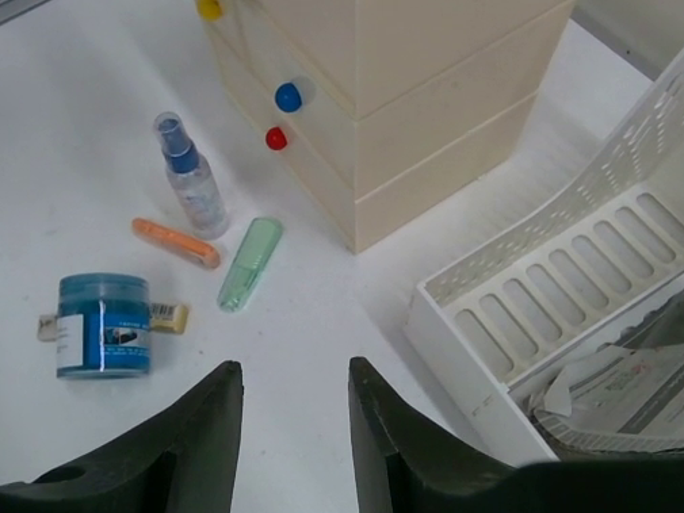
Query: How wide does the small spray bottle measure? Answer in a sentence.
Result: The span of the small spray bottle from edge to edge is 3.1cm.
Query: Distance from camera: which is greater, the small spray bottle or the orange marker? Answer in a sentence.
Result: Looking at the small spray bottle and the orange marker, the one further back is the orange marker.
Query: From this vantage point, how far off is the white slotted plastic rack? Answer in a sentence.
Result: From where the picture was taken, the white slotted plastic rack is about 43.5cm away.
